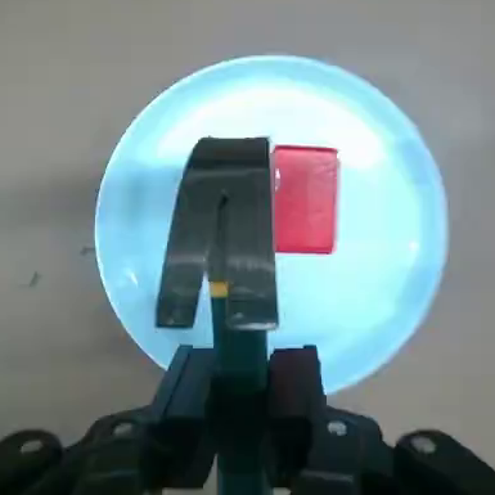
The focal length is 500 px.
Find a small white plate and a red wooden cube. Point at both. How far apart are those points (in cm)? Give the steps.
Small white plate: at (378, 274), depth ≈ 28.7 cm
Red wooden cube: at (306, 198), depth ≈ 23.5 cm
Gap across the image ≈ 6.1 cm
Depth gap = 28.7 - 23.5 = 5.2 cm
Straight-line distance = √(gap across the image² + depth gap²) = √(6.1² + 5.2²) = 8.0 cm
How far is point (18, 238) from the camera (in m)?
0.276
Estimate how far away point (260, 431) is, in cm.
12.0
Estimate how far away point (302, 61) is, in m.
0.262
